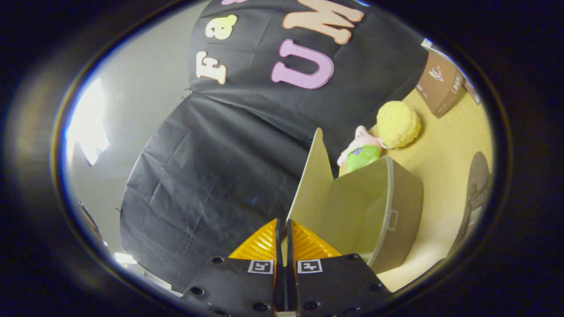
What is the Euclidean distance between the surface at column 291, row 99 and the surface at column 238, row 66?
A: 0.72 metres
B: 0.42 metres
B

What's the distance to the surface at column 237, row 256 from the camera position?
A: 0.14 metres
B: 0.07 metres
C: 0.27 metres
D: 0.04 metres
B

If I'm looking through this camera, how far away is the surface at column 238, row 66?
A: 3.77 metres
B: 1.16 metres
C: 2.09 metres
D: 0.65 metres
D

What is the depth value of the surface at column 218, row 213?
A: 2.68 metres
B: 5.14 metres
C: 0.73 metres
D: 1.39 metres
C

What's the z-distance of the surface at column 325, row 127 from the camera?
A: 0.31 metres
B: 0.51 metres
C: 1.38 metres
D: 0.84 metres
D

